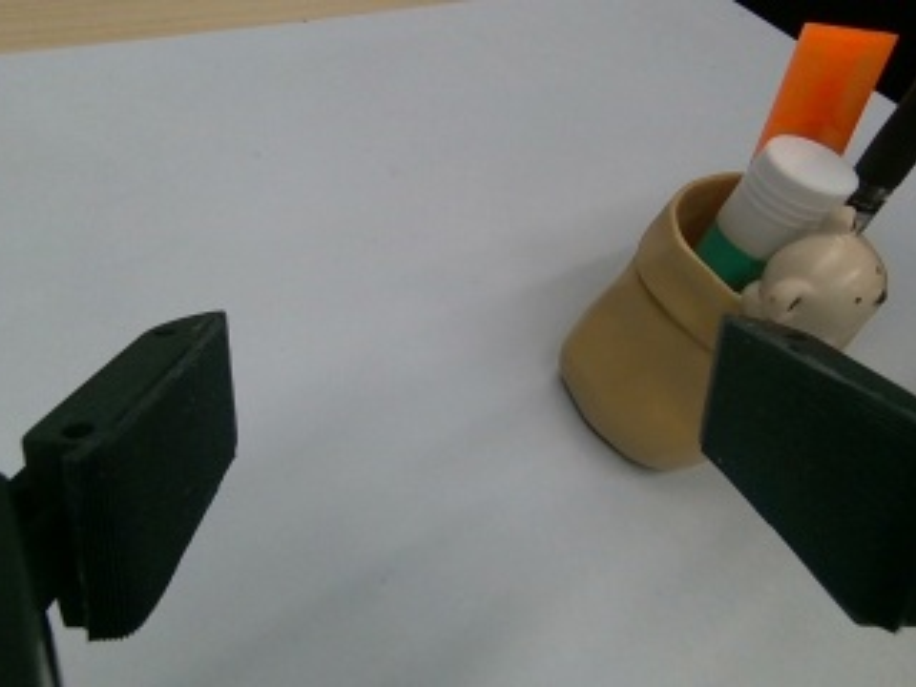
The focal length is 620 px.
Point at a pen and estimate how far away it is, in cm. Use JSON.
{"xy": [891, 141], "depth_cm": 16.6}
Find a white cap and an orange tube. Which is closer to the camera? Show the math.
White cap: at (788, 184), depth ≈ 16.3 cm
Orange tube: at (825, 87), depth ≈ 18.6 cm
Compare the depths: 16.3 < 18.6
Closer: white cap
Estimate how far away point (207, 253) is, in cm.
24.6
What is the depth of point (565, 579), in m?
0.194
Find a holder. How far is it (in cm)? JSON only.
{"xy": [639, 344], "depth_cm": 19.9}
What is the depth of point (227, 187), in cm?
27.1
